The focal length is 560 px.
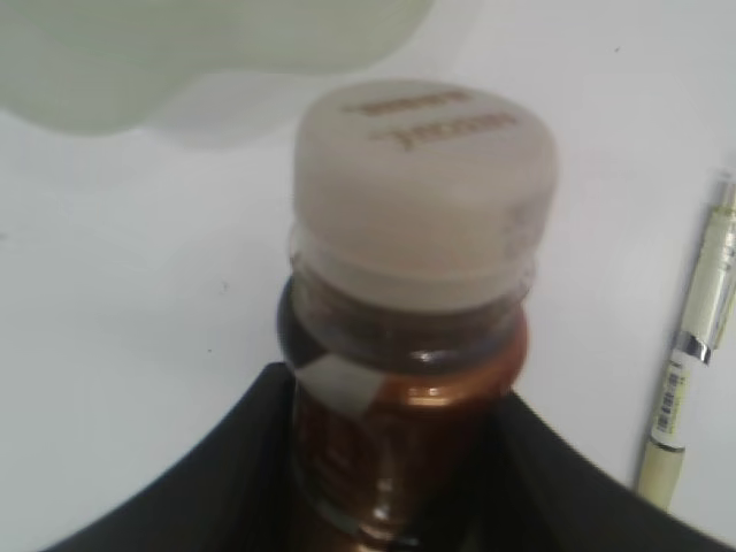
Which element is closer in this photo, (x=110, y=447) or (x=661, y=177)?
(x=661, y=177)

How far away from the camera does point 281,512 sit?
0.330 ft

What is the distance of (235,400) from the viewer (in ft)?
0.67

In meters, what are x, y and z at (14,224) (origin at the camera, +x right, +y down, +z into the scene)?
(-0.119, -0.011, 0.191)

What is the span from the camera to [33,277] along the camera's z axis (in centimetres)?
19.5

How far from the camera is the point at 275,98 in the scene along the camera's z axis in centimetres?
18.1

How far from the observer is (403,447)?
0.08 metres

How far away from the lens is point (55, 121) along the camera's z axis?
0.18m

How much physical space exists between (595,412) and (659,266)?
5.7cm

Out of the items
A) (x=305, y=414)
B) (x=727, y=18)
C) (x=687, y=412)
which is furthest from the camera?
(x=687, y=412)

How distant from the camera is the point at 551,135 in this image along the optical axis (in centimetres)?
18.3

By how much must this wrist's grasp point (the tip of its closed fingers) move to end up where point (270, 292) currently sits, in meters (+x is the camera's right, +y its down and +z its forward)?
(-0.036, -0.019, 0.076)

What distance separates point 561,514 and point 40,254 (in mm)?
186

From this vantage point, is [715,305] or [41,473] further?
[41,473]

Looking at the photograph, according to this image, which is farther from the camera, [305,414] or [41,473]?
[41,473]

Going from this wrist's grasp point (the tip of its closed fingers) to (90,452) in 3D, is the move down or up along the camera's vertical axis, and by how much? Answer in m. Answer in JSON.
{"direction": "down", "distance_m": 0.040}

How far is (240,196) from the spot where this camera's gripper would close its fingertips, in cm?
9.7

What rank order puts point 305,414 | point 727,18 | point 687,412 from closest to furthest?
point 305,414, point 727,18, point 687,412

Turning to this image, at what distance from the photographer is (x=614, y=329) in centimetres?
19.9

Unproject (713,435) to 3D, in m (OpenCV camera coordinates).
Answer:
(0.126, 0.065, 0.208)

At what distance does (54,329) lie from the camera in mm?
199

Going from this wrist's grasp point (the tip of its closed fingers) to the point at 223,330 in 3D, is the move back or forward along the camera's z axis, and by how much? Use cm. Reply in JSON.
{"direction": "forward", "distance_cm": 7.9}

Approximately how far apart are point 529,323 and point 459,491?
118 millimetres

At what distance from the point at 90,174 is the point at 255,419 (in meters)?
0.13

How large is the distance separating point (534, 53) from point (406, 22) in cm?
4.1

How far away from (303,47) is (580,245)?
0.366ft

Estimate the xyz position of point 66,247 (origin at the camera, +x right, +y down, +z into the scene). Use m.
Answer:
(-0.102, -0.003, 0.193)
